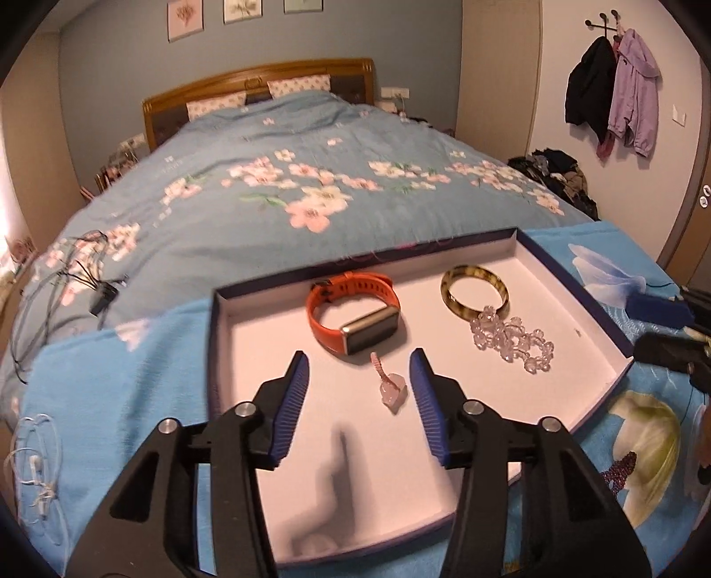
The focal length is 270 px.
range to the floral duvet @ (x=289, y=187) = 48.8 centimeters.
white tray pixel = (x=249, y=356)
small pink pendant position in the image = (x=391, y=387)
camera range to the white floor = Not visible.
